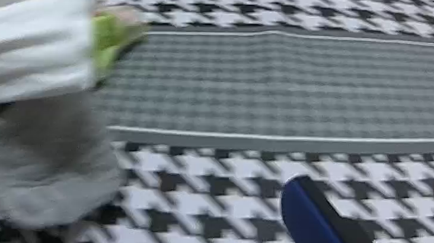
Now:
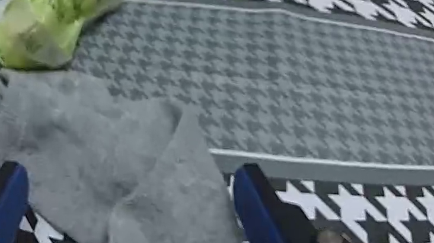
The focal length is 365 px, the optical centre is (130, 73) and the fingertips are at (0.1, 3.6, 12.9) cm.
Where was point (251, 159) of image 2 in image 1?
[248, 139]
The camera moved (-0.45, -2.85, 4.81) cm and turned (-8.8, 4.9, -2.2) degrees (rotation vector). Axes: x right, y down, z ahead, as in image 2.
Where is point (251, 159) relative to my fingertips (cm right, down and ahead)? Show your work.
In image 1: (248, 139)
Lens distortion: significant, but it mostly cancels in the depth
With the camera's turn undone = (248, 139) rotated by (8.8, -4.9, 2.2) degrees = (211, 85)
Disparity in y = 85 - 159 = -74 px
Pixels from centre = 85 - 73 = 12 px
Depth = (focal length * move down - pixels from centre * move ahead) / disparity = (365 * (-2.85) - 12 * 4.81) / (-74) = (-1040.25 - 57.72) / (-74) = -1097.97 / (-74) = 14.8 cm
Right of the camera ≈ 5.3 cm
Down from the camera ≈ 3.7 cm
From the fingertips = (right, down, depth) - fingertips = (5.3, 3.7, 14.8) - (0.1, 3.6, 12.9) = (5.2, 0.1, 1.9) cm
Between the fingers? no
